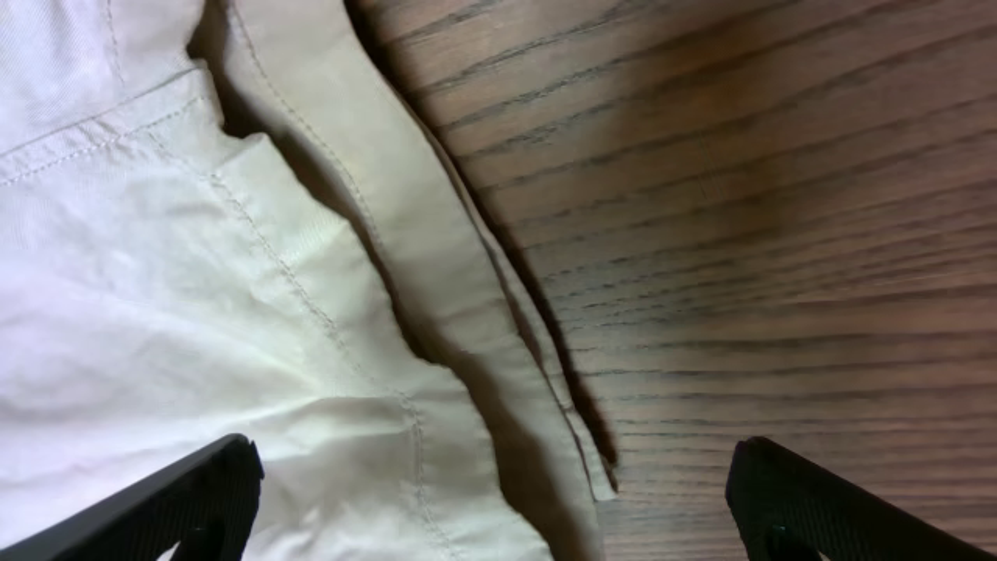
my fingertips and the cloth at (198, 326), less than 20 centimetres apart? Yes or no?
Yes.
